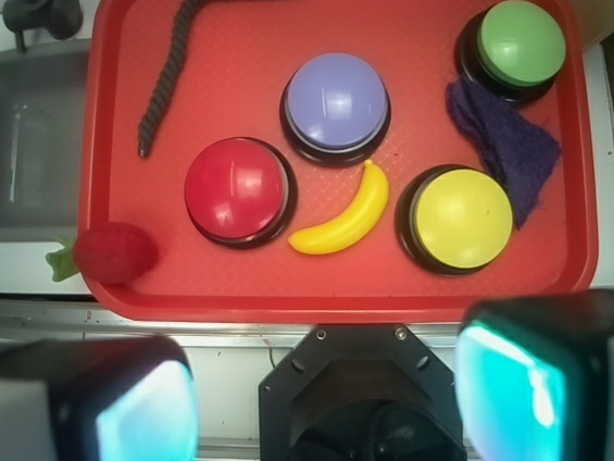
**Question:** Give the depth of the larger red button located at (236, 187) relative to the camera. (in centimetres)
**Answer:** 24.8 centimetres

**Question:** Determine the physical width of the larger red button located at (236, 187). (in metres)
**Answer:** 0.077 metres

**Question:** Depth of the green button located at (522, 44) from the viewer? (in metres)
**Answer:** 0.258 metres

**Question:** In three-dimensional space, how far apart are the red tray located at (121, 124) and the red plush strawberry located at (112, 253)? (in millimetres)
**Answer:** 110 millimetres

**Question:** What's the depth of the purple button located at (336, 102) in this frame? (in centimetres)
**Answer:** 25.1 centimetres

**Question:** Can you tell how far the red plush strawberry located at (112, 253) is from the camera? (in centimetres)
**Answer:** 24.5 centimetres

